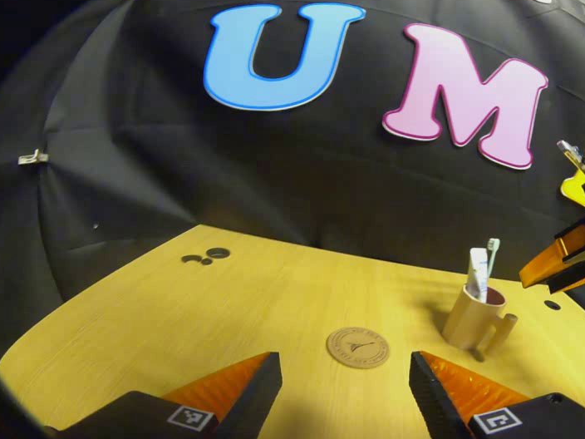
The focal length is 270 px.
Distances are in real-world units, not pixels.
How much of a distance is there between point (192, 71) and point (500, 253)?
0.890 meters

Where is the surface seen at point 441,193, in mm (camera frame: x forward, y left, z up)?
(505, -316, 70)

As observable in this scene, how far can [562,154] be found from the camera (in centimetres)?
37.0

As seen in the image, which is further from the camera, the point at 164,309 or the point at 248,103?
the point at 248,103

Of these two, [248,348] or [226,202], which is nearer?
[248,348]

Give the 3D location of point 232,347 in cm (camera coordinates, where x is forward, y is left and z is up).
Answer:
(29.3, 8.3, -17.6)

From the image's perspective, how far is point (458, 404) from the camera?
0.216 feet

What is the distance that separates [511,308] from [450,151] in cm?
42.0

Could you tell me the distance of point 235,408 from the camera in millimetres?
80

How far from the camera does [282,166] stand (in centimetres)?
54.8

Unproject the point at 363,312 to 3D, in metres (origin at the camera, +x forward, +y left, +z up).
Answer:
(0.395, -0.111, -0.171)

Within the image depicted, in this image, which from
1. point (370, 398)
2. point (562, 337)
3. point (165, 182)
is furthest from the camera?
point (165, 182)

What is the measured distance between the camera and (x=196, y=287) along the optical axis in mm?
409

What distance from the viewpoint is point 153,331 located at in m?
0.289

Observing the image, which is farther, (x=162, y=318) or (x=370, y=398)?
(x=162, y=318)

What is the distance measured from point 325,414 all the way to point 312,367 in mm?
74

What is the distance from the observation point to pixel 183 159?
1.851 feet

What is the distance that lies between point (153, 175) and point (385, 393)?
659mm

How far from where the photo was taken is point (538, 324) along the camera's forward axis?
1.089 feet

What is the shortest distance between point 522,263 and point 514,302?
160mm

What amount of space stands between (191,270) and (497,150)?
2.210ft

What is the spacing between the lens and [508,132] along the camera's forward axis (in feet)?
1.322

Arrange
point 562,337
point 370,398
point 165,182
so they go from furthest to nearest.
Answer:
point 165,182, point 562,337, point 370,398
